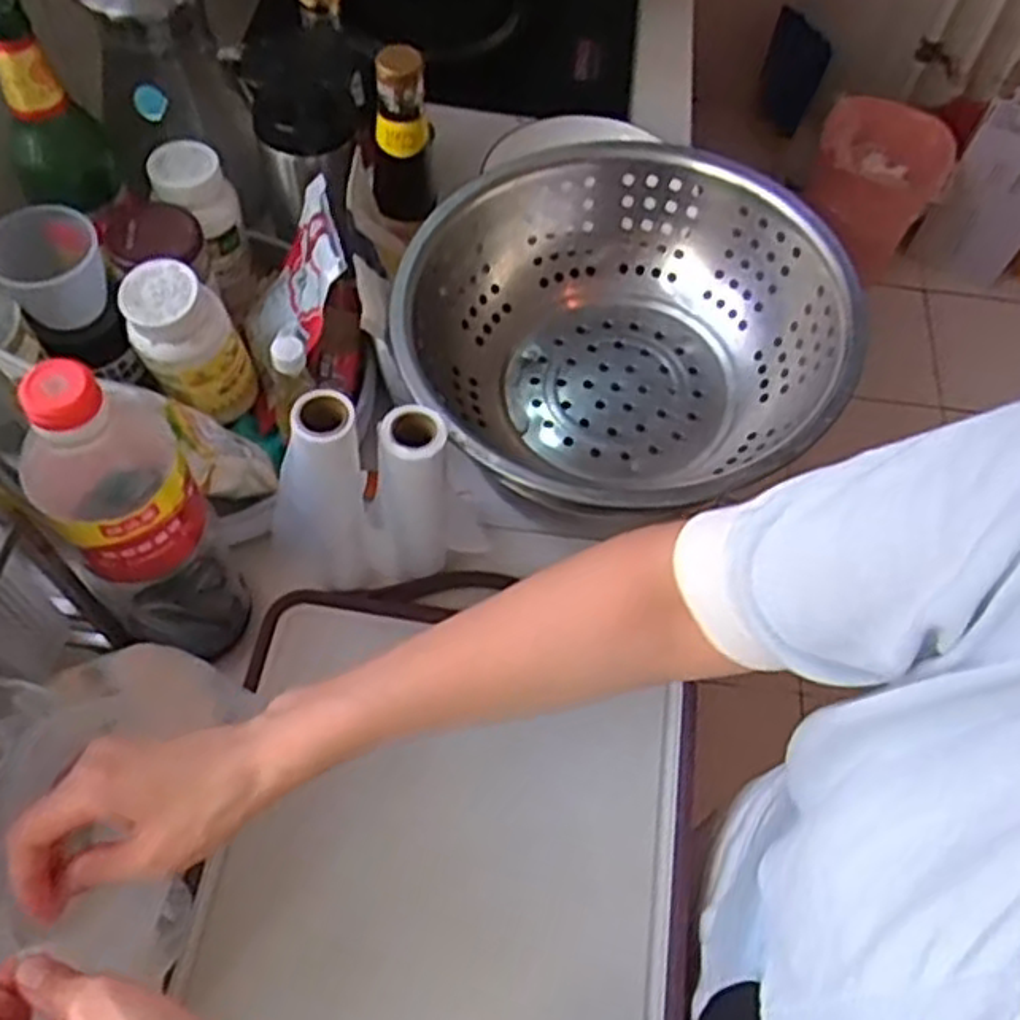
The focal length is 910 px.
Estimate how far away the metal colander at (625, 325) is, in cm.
63.6
